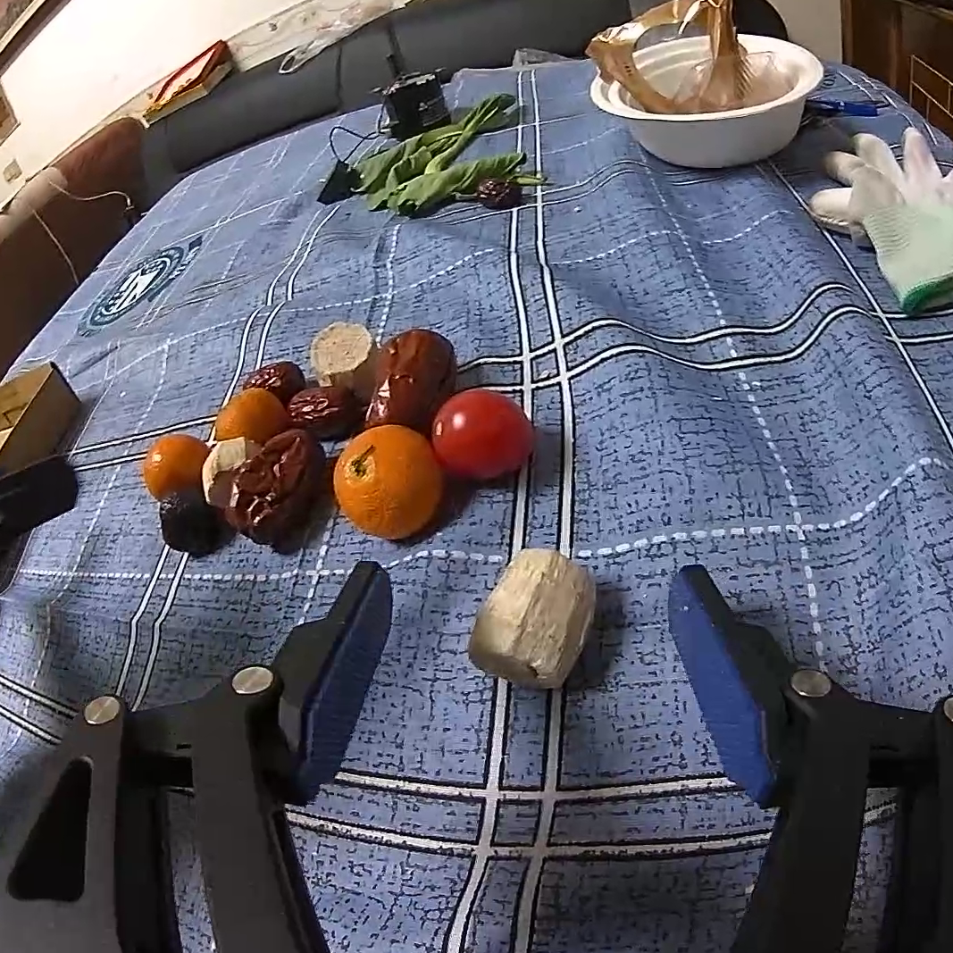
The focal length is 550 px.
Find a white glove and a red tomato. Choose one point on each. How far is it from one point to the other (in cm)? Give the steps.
White glove: at (921, 215), depth ≈ 18.7 cm
Red tomato: at (483, 431), depth ≈ 16.1 cm
Offset in the image plane ≈ 21.4 cm
Depth offset = 18.7 - 16.1 = 2.6 cm
Straight-line distance = sqrt(offset in the image plane^2 + depth offset^2) = sqrt(21.4^2 + 2.6^2) = 21.6 cm
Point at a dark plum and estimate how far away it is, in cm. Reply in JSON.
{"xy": [190, 521], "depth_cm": 17.7}
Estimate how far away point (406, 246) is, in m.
0.281
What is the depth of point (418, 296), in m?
0.262
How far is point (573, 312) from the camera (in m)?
0.209
